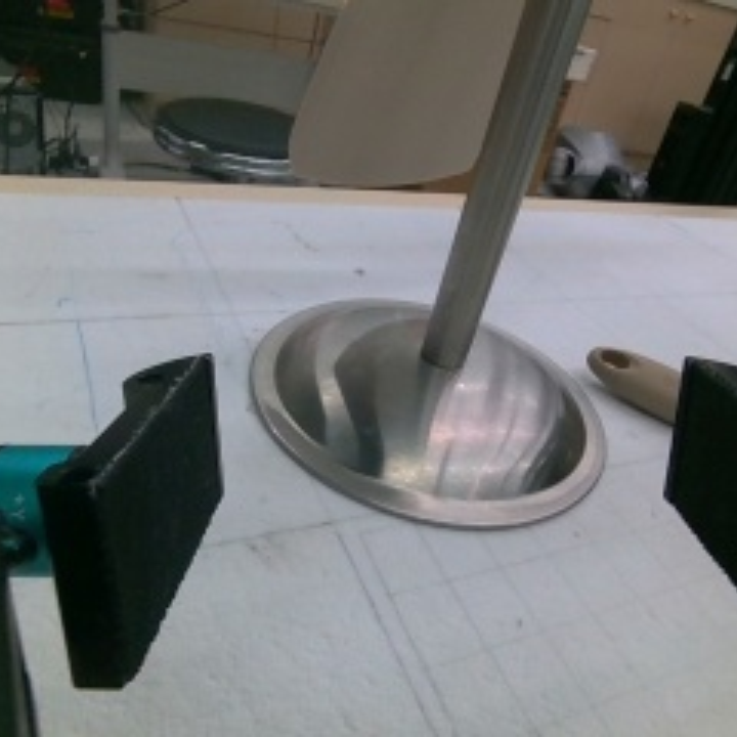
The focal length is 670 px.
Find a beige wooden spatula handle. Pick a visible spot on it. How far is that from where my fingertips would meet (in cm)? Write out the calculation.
Where the fingertips would meet: at (438, 411), depth: about 11.4 cm
Beige wooden spatula handle: at (640, 379), depth: about 30.1 cm
Ahead = object depth - fingertip depth = 30.1 - 11.4 = 18.7 cm
Right of the fingertips: about 10.8 cm
Down from the fingertips: about -0.2 cm
Total distance = sqrt(ahead^2 + right^2 + down^2) = sqrt(18.7^2 + 10.8^2 + (-0.2)^2) = 21.6 cm
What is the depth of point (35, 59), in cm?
236.0
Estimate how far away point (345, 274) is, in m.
0.358
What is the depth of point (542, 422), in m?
0.271
